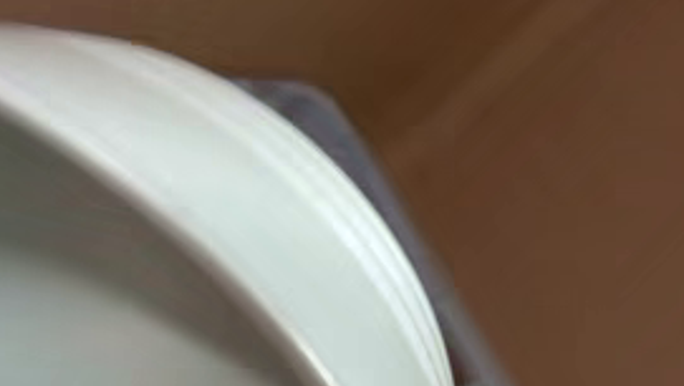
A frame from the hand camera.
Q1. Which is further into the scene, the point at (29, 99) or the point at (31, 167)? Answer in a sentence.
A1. The point at (31, 167), it's more distant.

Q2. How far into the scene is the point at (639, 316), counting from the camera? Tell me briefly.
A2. About 54.6 cm.

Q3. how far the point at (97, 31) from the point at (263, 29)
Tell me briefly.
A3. Estimated: 9.8 cm.

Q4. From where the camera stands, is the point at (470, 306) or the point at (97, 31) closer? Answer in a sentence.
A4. The point at (97, 31) is nearer the lens.

